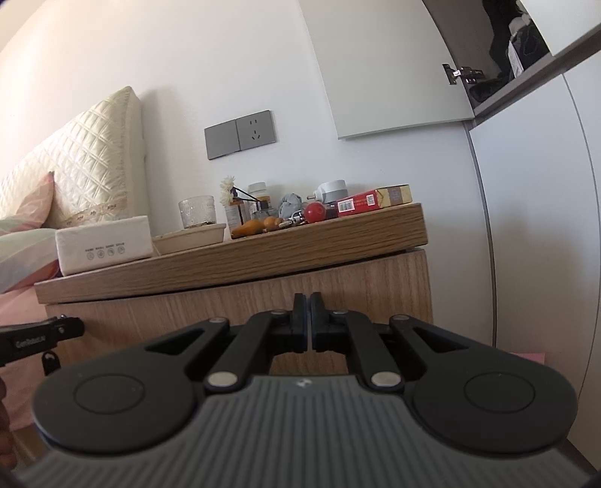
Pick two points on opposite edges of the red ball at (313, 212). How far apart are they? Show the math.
True span ≈ 3.2 cm
Edge pixels: (303, 215), (325, 209)
Span in the image = √((325 − 303)² + (215 − 209)²) = 23 px
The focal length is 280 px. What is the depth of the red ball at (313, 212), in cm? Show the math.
Depth = focal length × true span ÷ span in the image = 280 × 3.2 ÷ 23 = 39.0 cm
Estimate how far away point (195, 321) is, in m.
0.177
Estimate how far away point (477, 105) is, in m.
0.520
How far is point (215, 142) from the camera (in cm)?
63.1
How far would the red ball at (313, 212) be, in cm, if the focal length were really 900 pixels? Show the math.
Depth = focal length × true span ÷ span in the image = 900 × 3.2 ÷ 23 = 125.2 cm
